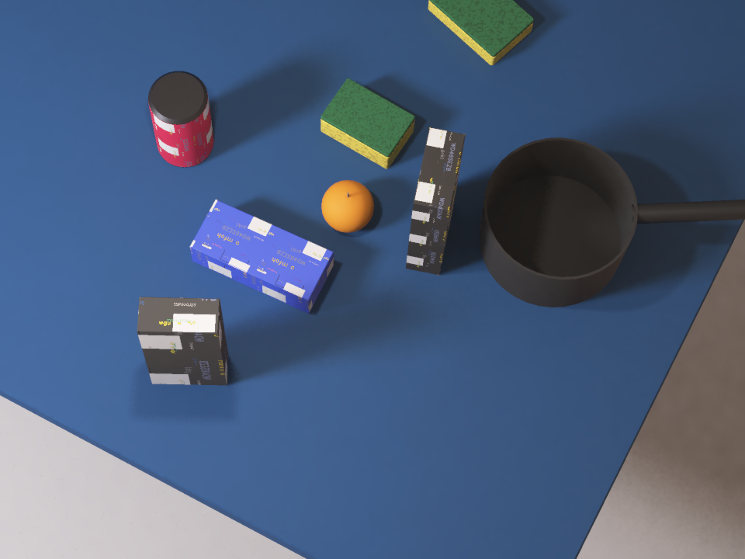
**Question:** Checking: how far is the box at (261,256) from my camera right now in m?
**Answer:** 2.02 meters, roughly.

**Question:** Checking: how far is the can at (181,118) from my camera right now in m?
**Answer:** Around 2.00 meters.

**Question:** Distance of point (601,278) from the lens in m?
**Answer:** It's roughly 2.01 meters from the lens.

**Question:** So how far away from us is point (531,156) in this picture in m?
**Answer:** Around 2.06 meters.

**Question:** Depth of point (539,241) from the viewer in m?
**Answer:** I'd estimate 2.08 meters.

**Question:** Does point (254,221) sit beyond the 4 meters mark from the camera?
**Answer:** No

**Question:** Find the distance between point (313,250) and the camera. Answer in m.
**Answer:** Looks like 2.03 meters.

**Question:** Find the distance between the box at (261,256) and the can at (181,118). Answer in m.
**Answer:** It comes to 0.18 meters.

